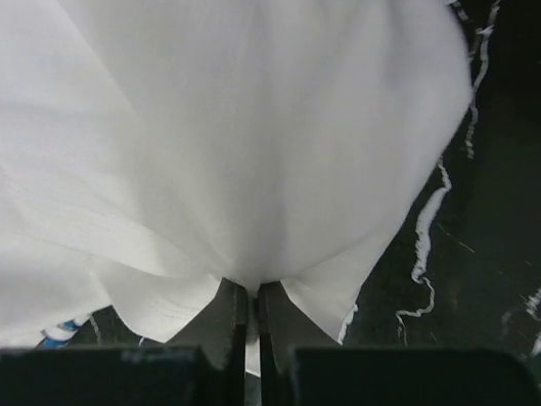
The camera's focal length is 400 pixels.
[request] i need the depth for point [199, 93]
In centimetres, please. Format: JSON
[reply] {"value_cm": 15}
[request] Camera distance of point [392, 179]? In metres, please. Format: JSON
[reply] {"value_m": 0.17}
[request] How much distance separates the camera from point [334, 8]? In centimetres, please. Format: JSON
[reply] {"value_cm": 15}
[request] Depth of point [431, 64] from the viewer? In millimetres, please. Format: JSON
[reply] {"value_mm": 156}
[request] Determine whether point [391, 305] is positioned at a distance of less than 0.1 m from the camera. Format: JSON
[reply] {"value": false}
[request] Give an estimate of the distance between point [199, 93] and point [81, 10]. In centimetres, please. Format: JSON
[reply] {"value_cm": 6}
